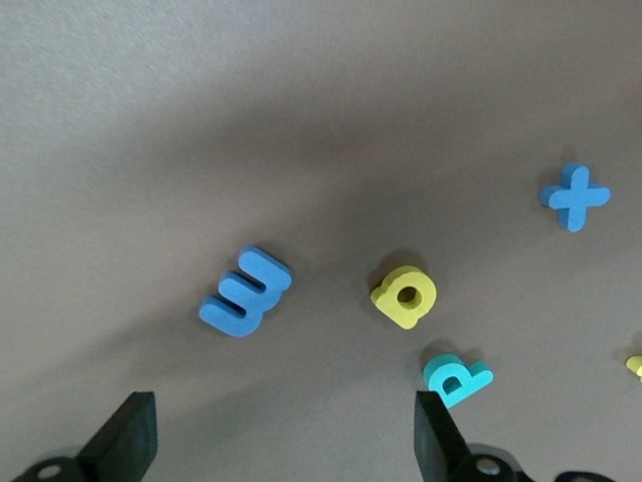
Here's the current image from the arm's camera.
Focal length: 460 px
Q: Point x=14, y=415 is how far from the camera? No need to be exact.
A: 19 centimeters
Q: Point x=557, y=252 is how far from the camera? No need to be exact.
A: 22 centimeters
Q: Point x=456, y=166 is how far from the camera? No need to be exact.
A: 19 centimeters
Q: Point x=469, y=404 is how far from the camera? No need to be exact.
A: 24 centimeters
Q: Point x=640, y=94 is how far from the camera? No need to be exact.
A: 20 centimeters
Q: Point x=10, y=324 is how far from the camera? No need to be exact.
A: 18 centimeters
